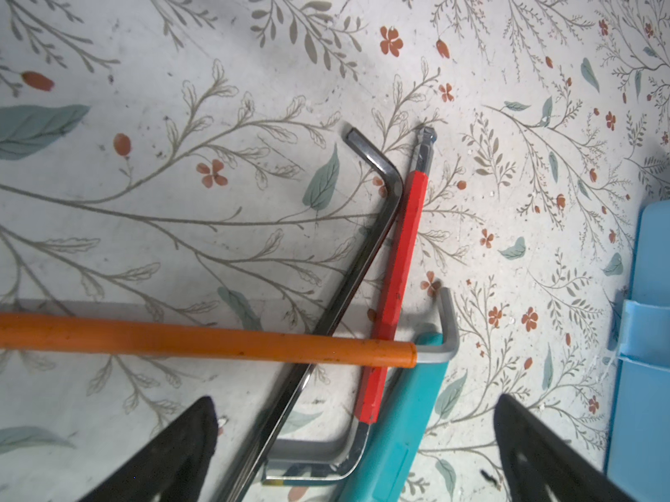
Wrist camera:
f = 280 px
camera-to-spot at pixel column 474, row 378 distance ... 177 mm
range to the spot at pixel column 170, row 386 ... 122 mm
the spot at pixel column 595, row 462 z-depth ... 218 mm
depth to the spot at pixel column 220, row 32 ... 133 mm
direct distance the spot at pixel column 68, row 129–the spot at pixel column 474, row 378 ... 234 mm
